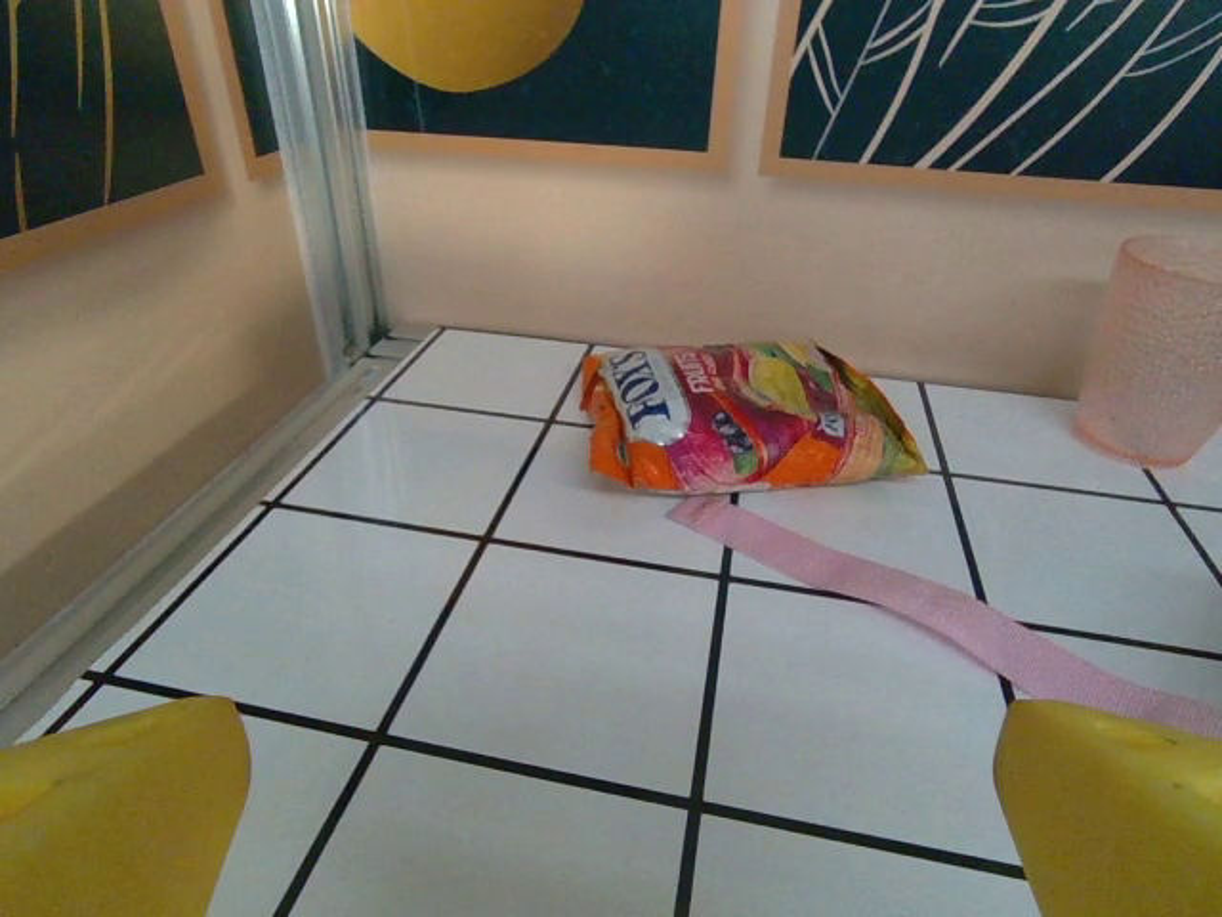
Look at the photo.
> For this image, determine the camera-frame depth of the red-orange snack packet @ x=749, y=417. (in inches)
about 13 in
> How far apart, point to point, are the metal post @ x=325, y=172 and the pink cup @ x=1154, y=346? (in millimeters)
about 462 mm
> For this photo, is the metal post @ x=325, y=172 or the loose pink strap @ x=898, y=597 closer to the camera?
the loose pink strap
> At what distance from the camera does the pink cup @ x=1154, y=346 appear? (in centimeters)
about 34 cm
